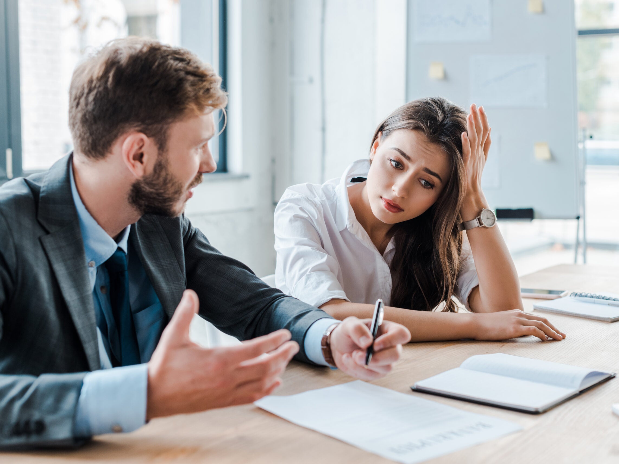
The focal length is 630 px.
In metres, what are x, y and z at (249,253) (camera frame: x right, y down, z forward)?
(-0.36, 0.13, 3.78)

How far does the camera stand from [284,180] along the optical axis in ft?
12.8

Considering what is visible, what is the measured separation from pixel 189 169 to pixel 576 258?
2.67 metres

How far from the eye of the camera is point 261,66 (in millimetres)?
3751

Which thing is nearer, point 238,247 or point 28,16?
point 28,16

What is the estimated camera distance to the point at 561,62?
288 cm

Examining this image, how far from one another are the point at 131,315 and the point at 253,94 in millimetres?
2692

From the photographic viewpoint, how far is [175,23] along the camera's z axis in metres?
3.46

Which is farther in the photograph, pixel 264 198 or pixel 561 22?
pixel 264 198

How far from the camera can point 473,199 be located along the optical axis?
1.69m

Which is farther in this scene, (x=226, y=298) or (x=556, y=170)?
(x=556, y=170)

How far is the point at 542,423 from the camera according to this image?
2.92 feet

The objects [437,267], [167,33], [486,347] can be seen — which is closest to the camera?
[486,347]

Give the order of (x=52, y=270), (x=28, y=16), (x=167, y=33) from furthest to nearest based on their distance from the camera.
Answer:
(x=167, y=33)
(x=28, y=16)
(x=52, y=270)

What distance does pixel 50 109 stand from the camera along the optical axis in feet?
9.22

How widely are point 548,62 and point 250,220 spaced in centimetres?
184

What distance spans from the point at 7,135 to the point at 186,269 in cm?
158

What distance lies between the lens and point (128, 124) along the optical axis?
103 centimetres

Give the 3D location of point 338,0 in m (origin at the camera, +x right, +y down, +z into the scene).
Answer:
(0.17, -1.33, 3.62)

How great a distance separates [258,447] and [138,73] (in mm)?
612

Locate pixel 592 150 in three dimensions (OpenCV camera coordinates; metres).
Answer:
(1.60, -0.46, 3.56)

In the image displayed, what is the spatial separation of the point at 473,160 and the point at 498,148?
1446 millimetres

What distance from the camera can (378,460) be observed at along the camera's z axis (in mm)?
758
